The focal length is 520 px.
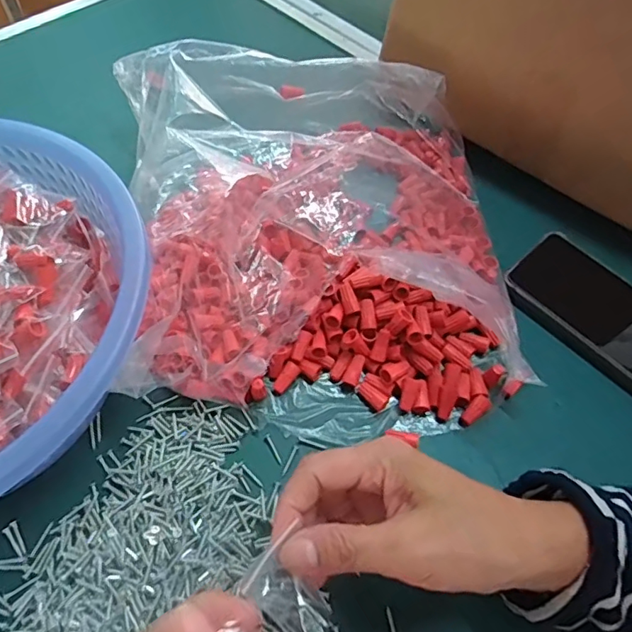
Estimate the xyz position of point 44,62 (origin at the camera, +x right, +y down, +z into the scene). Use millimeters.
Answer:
(-317, -296, 567)

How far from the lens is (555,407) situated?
39.1 centimetres

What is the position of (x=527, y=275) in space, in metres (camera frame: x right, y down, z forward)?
(0.201, -0.040, 0.504)

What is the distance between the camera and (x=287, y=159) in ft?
1.358

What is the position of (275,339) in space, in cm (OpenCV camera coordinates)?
(-3.0, 1.6, 37.8)

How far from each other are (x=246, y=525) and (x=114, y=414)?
0.384 ft

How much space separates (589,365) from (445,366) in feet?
0.371

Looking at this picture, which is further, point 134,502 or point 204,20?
point 204,20

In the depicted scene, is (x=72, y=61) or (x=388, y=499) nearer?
(x=388, y=499)

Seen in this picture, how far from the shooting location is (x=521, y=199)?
1.556ft

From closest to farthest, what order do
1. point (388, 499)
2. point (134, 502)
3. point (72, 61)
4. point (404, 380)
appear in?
point (388, 499), point (134, 502), point (404, 380), point (72, 61)

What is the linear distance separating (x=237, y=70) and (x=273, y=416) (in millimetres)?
304

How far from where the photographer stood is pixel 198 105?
41.6 cm

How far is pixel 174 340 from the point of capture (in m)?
0.347

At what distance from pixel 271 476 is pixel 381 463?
0.109 m

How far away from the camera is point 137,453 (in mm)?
342

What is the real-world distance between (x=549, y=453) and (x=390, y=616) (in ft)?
0.497

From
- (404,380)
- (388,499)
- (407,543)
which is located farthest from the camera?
(404,380)

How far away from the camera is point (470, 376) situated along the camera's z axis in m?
0.382

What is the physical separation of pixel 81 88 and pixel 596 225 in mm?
580

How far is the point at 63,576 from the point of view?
0.993ft

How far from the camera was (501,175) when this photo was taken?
1.598 feet

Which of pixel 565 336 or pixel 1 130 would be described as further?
pixel 565 336
